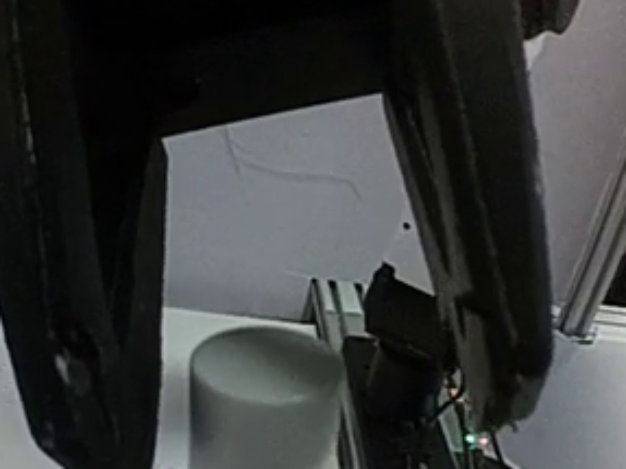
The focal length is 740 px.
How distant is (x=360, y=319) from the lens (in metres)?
0.743

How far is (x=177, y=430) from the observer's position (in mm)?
566

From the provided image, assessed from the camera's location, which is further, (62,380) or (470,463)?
(470,463)

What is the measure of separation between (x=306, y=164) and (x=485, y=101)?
2.147 ft

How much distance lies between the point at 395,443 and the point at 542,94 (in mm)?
372

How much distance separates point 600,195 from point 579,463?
11.76 inches

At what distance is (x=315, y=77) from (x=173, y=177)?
0.593 m

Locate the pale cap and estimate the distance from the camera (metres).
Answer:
(265, 465), 0.068 metres

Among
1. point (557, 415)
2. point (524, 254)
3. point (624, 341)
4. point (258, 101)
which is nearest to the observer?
point (524, 254)

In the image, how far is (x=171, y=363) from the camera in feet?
2.119

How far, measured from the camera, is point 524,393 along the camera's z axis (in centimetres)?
6.6

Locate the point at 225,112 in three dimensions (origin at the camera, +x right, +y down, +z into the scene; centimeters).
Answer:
(-1.6, -2.2, 13.3)

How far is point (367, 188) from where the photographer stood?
735 millimetres

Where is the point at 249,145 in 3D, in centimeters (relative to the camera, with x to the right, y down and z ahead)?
(-6.0, -8.5, 70.2)

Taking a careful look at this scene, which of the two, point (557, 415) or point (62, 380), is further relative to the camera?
point (557, 415)

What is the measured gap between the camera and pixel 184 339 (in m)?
0.685

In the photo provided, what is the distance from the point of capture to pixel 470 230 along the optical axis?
64mm

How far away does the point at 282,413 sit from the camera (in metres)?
0.067
